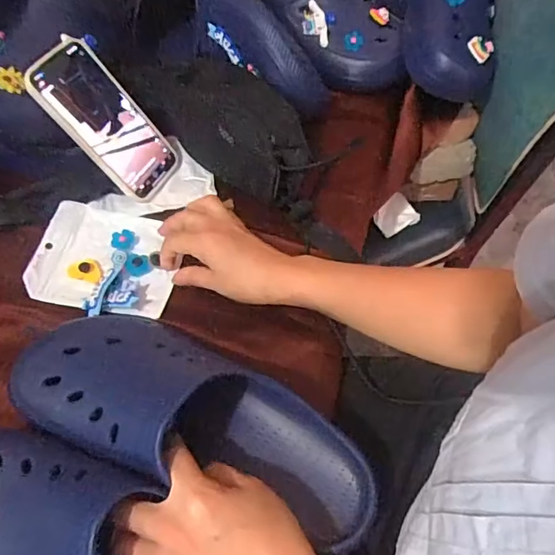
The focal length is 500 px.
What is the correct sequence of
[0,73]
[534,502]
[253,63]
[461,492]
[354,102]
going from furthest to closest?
[354,102], [253,63], [0,73], [461,492], [534,502]

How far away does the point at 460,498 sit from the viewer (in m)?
0.258

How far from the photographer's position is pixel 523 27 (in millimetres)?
571

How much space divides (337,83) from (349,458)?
467 mm

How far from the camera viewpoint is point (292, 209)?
1.739 feet

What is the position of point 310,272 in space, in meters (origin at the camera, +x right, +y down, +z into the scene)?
(0.029, -0.004, 0.443)

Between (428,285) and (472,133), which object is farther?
(472,133)

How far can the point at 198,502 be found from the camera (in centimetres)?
31.2

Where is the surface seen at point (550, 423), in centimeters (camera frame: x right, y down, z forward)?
(12.4, 6.6, 22.5)

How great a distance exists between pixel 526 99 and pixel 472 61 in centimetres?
8.2

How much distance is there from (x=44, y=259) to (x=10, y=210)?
7.6cm

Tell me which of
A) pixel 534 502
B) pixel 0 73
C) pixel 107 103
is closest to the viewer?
pixel 534 502

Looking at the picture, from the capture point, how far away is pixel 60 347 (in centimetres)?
41.6

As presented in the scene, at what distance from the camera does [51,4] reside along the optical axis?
1.665 feet

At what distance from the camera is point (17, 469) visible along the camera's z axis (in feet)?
1.150

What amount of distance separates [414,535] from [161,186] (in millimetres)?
424

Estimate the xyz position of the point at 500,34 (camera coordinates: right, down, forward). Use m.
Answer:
(0.275, -0.300, 0.612)

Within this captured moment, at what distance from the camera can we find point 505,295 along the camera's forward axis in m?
0.411

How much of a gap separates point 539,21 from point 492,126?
147 millimetres

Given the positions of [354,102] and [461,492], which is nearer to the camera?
[461,492]

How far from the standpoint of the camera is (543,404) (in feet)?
0.757

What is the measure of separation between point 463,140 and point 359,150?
0.204 m

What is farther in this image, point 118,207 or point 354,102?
point 354,102
